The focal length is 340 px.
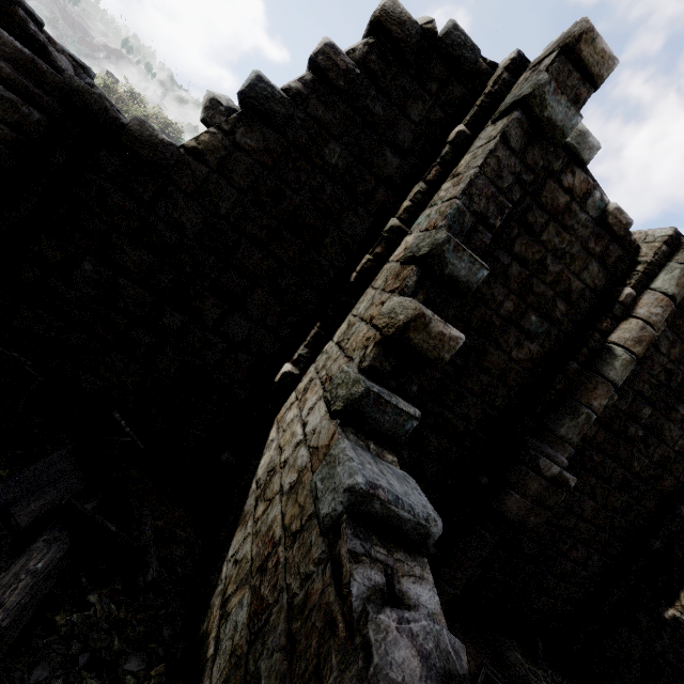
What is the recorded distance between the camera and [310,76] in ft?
15.4

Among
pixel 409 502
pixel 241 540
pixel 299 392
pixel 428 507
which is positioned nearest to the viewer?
pixel 409 502

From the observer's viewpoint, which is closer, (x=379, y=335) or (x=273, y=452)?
(x=379, y=335)

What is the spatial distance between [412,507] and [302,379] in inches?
115

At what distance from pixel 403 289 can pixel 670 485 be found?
882 cm

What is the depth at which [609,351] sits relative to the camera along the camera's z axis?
20.3ft

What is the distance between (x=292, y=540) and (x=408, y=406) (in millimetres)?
1622

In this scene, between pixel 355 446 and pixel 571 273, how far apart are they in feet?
18.7

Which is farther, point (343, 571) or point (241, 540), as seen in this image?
point (241, 540)

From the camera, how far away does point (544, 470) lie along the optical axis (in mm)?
5930

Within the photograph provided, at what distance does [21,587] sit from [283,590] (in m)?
1.81

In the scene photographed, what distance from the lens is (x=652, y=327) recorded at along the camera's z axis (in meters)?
6.14

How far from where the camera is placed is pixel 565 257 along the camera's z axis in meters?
6.14

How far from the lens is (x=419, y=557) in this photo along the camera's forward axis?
7.94ft

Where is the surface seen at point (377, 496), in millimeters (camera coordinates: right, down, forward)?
(244, 1051, 2328)

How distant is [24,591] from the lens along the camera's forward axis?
7.68 feet

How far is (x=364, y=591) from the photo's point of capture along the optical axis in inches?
74.9

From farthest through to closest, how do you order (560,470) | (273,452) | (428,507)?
(560,470) > (273,452) > (428,507)

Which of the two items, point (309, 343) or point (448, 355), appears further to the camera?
point (309, 343)

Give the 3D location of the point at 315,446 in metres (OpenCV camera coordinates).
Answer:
(-0.25, 1.01, 3.33)

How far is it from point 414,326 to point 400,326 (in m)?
0.15

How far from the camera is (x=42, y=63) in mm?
3605

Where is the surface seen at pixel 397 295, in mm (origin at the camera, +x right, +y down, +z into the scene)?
(631, -533, 3918)
